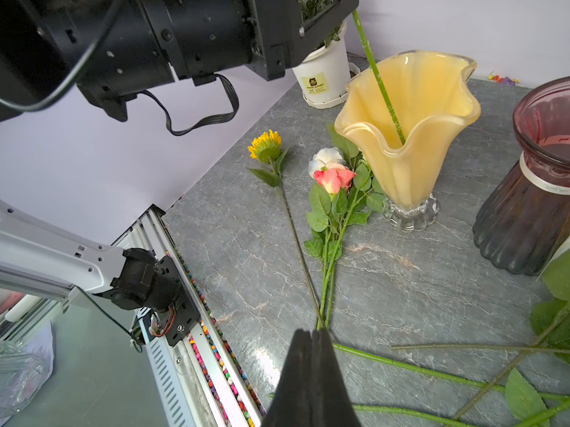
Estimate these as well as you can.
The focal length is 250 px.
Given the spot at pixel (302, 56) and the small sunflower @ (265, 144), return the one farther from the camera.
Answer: the small sunflower @ (265, 144)
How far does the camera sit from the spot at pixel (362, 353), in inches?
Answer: around 13.3in
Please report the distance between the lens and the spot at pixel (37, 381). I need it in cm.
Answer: around 58.9cm
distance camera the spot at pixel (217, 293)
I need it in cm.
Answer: around 51.1cm
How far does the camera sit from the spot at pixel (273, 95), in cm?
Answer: around 78.4cm
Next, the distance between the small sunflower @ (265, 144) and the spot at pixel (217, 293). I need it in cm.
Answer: around 32.2cm
